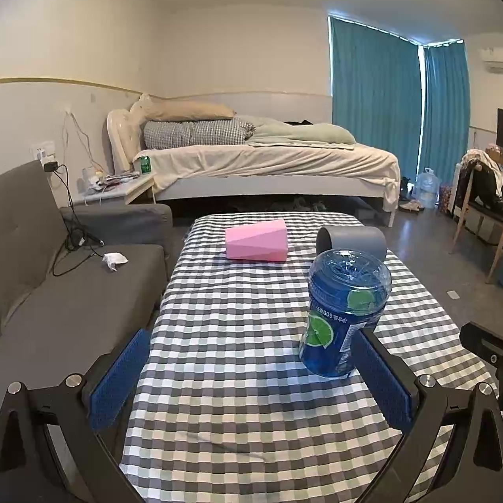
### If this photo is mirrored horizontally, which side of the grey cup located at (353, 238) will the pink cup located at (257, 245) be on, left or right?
Right

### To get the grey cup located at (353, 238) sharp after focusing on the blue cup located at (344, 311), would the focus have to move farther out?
Yes

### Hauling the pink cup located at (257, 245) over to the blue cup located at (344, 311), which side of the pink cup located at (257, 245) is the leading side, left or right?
Right

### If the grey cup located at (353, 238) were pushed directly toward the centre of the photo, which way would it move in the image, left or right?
Left

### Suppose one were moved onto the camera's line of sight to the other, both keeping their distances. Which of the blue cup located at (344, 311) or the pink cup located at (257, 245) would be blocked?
The pink cup

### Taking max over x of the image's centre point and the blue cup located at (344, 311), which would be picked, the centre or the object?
The object

